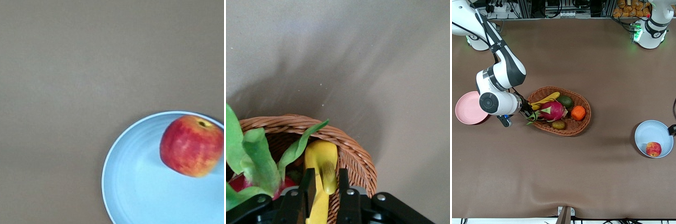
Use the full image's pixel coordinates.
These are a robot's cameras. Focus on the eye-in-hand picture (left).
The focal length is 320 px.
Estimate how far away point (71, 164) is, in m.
0.472
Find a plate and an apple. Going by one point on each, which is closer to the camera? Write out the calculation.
Plate: at (169, 221), depth: about 44.1 cm
Apple: at (192, 145), depth: about 35.5 cm
Compare the depths: 35.5 < 44.1
Closer: apple
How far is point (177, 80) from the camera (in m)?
0.421
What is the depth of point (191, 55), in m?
0.413
